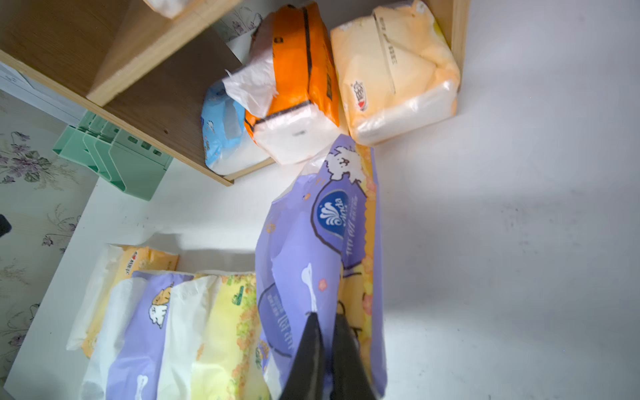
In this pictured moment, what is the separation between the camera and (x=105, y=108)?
0.206 metres

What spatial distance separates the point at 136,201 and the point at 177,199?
13.8 cm

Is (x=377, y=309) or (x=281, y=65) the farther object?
(x=281, y=65)

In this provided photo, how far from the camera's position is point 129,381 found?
0.671 ft

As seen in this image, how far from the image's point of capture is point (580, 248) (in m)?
0.158

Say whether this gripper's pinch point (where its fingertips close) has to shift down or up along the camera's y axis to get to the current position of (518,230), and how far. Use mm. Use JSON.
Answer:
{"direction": "up", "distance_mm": 28}

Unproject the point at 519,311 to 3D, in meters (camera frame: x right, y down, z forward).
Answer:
(0.142, 0.075, 0.160)

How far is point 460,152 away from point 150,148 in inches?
19.63

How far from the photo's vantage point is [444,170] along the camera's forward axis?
0.215 metres

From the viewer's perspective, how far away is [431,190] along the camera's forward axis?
0.703 feet

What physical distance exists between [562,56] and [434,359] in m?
0.274

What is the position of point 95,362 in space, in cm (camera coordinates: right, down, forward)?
(-23.0, 15.5, 22.8)

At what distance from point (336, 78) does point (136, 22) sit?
0.194 m

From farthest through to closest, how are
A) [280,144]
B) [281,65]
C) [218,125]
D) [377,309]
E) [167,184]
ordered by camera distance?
[167,184] → [218,125] → [280,144] → [281,65] → [377,309]

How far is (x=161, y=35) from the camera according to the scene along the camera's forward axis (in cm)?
16.5

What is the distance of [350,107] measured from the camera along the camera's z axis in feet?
0.710

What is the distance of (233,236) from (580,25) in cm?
42.0

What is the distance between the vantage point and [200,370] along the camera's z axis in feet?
0.599

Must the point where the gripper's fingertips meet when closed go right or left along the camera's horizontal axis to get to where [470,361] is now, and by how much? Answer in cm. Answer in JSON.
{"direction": "right", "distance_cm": 10.7}

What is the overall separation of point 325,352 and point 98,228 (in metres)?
0.618

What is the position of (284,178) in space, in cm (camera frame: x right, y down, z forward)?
(-4.9, -2.6, 30.0)

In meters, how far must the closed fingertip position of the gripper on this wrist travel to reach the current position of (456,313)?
0.135

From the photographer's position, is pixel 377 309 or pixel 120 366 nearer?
pixel 377 309

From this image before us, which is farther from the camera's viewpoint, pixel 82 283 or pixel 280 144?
pixel 82 283

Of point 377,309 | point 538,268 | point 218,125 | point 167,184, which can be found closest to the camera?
point 377,309

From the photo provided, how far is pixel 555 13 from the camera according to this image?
22.1cm

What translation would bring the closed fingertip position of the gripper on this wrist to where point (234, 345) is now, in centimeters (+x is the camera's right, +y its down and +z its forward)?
(-7.1, 6.0, 8.7)
